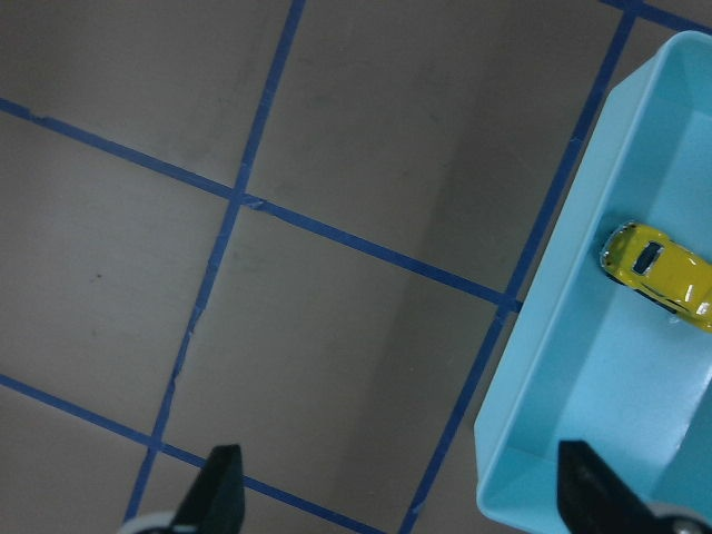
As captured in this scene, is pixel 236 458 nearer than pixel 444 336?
Yes

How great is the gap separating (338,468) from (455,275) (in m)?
0.201

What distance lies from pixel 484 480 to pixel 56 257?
39.6cm

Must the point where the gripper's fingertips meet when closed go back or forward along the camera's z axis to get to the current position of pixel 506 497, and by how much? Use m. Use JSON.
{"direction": "forward", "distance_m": 0.203}

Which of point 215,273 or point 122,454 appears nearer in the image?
point 215,273

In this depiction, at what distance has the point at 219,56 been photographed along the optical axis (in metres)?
0.412

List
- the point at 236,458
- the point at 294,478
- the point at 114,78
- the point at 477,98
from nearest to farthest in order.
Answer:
the point at 236,458
the point at 477,98
the point at 114,78
the point at 294,478

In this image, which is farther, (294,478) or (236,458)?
(294,478)

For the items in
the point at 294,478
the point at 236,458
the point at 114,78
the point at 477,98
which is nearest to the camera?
the point at 236,458

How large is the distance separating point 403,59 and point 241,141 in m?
0.144

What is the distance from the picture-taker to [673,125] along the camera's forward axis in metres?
0.384

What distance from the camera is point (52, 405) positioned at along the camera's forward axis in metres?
0.479

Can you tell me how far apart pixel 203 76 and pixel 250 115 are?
49 millimetres

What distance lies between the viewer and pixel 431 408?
441mm

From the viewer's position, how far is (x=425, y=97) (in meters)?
0.402

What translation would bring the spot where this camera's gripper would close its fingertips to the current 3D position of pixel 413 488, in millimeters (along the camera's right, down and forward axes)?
(37, 137, 294)

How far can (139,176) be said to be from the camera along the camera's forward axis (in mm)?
435

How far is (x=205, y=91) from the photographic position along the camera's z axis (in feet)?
1.372

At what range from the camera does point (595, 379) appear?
41.9 centimetres

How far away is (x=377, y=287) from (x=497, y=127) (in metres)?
0.158

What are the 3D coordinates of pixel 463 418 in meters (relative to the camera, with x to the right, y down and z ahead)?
(0.089, 0.129, 0.439)

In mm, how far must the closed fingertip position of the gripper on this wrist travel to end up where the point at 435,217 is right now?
278

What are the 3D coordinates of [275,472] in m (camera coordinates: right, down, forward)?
(-0.075, 0.185, 0.466)

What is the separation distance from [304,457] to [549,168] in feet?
1.050

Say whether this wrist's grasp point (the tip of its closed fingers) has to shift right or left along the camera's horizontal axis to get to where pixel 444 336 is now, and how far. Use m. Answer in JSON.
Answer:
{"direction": "right", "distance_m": 0.060}

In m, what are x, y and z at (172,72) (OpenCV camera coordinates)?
(-0.150, -0.157, 0.418)

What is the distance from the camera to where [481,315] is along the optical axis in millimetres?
424
